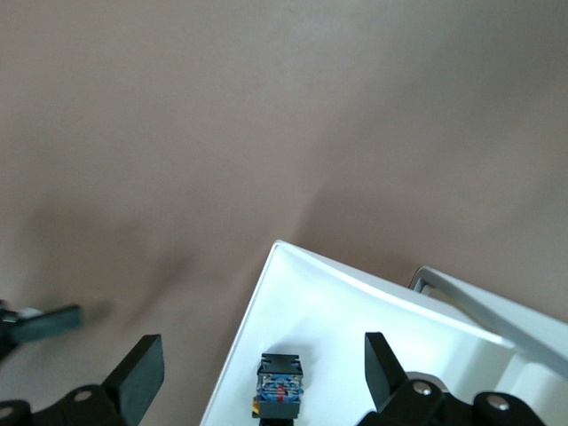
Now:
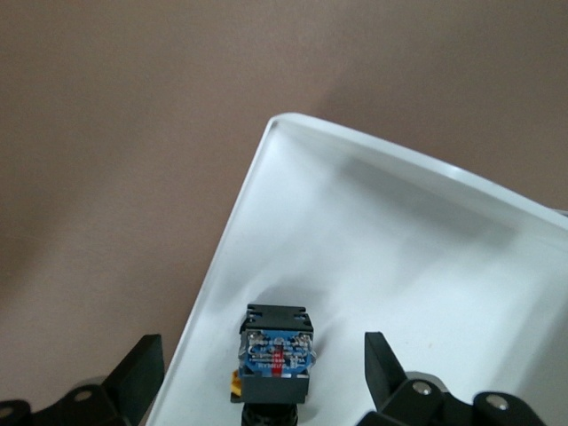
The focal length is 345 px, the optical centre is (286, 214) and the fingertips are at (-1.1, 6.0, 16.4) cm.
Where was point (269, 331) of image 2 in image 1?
[274, 375]
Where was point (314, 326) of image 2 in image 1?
[304, 369]
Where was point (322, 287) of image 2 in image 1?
[310, 343]
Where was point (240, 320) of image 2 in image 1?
[257, 364]
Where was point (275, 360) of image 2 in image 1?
[279, 392]
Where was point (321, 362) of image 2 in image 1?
[309, 391]
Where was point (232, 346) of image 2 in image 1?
[252, 380]
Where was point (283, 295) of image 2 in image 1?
[285, 347]
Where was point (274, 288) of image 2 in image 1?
[279, 343]
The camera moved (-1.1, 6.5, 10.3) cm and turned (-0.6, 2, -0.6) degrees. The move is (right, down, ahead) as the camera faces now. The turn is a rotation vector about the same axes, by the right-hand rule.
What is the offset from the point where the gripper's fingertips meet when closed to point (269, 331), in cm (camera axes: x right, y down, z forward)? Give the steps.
Match in image 1: (274, 375)
Lens distortion: small
With the camera's turn undone = (274, 375) rotated by (0.6, -2, 0.6) degrees = (260, 371)
Shift in y = 371 - 331 = 40 px
Pixels from centre = 371 - 214 = 157 px
Depth = (focal length * move down - pixels from centre * move ahead) / shift = (345 * 6.5 - 157 * 10.3) / 40 = (2242.5 - 1617.1) / 40 = 625.4 / 40 = 15.6 cm
Right of the camera = (x - centre x) * depth / focal length = (269 - 286) * 15.6 / 345 = -0.8 cm
Down from the camera = (y - centre y) * depth / focal length = (331 - 214) * 15.6 / 345 = 5.3 cm
From the fingertips = (right, down, depth) - fingertips = (-0.8, 5.3, 15.6) - (-1.1, 6.0, 16.4) = (0.3, -0.7, -0.8) cm
Between the fingers? yes
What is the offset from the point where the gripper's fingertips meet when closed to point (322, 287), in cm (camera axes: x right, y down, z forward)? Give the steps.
Match in image 1: (310, 343)
Lens distortion: small
With the camera's turn undone = (310, 343) rotated by (0.6, -2, 0.6) degrees = (297, 339)
Shift in y = 339 - 287 = 52 px
Pixels from centre = 339 - 214 = 125 px
Depth = (focal length * move down - pixels from centre * move ahead) / shift = (345 * 6.5 - 125 * 10.3) / 52 = (2242.5 - 1287.5) / 52 = 955 / 52 = 18.4 cm
Right of the camera = (x - centre x) * depth / focal length = (322 - 286) * 18.4 / 345 = 1.9 cm
Down from the camera = (y - centre y) * depth / focal length = (287 - 214) * 18.4 / 345 = 3.9 cm
From the fingertips = (right, down, depth) - fingertips = (1.9, 3.9, 18.4) - (-1.1, 6.0, 16.4) = (3.0, -2.1, 2.0) cm
Between the fingers? no
